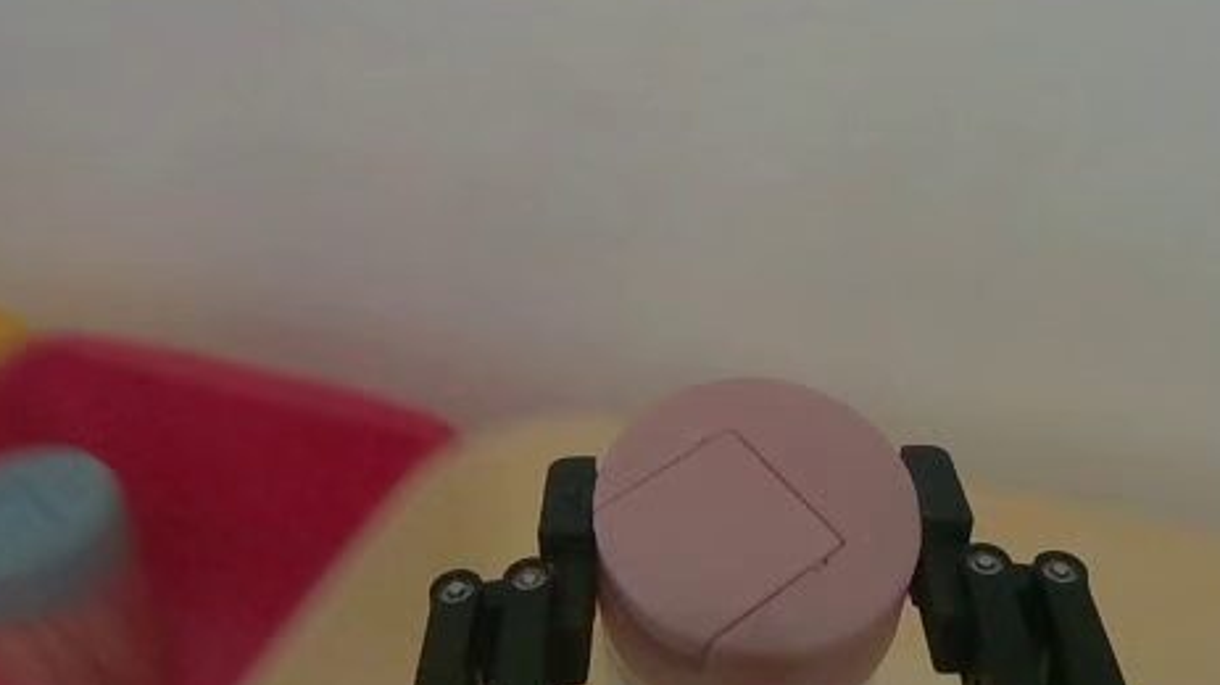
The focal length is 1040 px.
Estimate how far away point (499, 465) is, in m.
0.338
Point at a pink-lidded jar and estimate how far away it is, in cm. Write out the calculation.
Position in the image: (747, 570)
Endpoints: (597, 547), (921, 536)
Apparent size = √((921 − 597)² + (547 − 536)²) = 324 px
Actual size ≈ 4.6 cm
Depth = focal length × actual size / apparent size = 1040 × 4.6 / 324 = 14.8 cm
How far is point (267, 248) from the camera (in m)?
0.440
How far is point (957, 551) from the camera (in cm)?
15.1
